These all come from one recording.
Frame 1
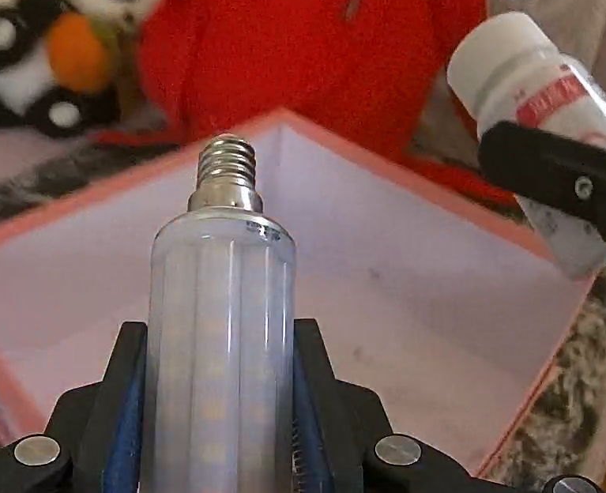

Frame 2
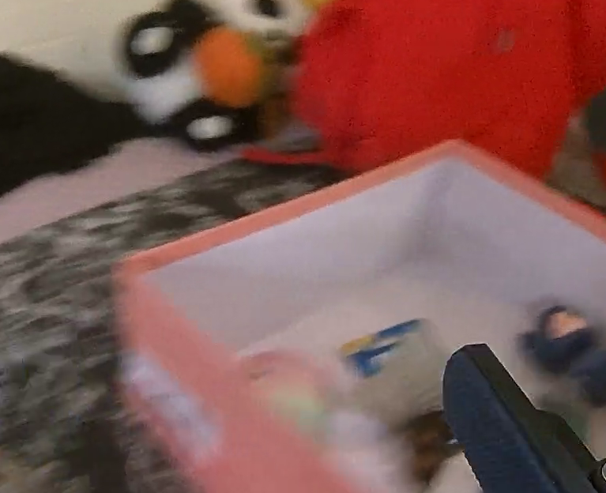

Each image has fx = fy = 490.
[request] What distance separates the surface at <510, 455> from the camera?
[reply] 0.088 m
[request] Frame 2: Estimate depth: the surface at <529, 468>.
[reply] 0.081 m
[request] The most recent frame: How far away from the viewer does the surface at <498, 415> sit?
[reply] 0.092 m
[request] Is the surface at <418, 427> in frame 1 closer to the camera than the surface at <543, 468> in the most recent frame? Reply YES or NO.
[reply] NO
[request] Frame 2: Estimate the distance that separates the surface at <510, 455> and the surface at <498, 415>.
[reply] 0.008 m
